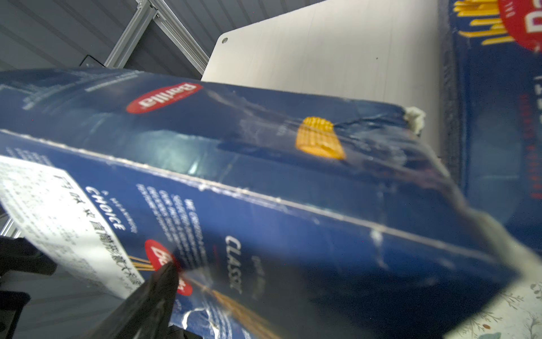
displacement to the spaghetti box at (480, 20), fingertip origin, gripper axes
No need to be exact. Say it as you would aloud.
right by fourteen centimetres, up by eleven centimetres, forward by eight centimetres
